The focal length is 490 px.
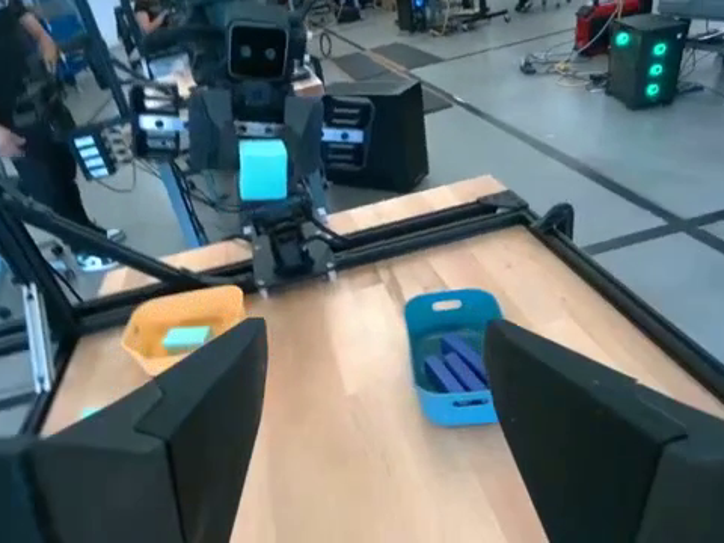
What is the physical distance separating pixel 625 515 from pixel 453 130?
3644 mm

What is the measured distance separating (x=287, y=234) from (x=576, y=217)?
1976 mm

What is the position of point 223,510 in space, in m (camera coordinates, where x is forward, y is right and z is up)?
(0.085, -0.025, -0.043)

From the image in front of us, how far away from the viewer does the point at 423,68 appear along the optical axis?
4927mm

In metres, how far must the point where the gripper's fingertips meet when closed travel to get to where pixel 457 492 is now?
0.387

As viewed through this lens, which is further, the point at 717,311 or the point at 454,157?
the point at 454,157

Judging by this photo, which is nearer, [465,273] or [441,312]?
[441,312]

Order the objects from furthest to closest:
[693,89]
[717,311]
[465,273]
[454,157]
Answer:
1. [693,89]
2. [454,157]
3. [717,311]
4. [465,273]

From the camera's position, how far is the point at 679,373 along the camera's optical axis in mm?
516

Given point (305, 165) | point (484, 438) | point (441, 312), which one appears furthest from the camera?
point (441, 312)

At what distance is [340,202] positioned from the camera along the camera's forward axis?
8.816 feet

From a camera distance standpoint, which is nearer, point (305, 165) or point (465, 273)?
point (305, 165)

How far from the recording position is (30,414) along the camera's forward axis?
23.19 inches

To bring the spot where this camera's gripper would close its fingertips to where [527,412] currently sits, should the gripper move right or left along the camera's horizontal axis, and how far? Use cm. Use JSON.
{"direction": "right", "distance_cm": 2.8}

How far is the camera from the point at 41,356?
2.088 feet

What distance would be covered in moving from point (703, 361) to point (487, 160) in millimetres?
2644

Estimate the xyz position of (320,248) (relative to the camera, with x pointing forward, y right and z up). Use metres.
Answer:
(0.770, -0.067, 0.037)

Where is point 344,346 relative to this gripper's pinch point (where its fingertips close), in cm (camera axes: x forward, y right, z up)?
(51.0, -2.5, -7.6)

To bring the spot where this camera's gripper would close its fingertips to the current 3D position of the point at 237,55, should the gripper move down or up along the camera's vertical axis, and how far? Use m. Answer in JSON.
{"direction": "up", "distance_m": 0.187}

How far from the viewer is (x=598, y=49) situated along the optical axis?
4.376m

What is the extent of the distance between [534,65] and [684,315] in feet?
11.095

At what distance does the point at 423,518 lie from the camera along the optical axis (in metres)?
0.427

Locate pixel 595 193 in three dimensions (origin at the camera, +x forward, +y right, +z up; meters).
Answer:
(2.519, 1.154, 0.388)

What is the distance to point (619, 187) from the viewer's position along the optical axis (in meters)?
2.535

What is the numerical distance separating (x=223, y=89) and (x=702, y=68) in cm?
444.1

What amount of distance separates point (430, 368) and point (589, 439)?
1.552ft

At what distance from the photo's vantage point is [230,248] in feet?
2.849
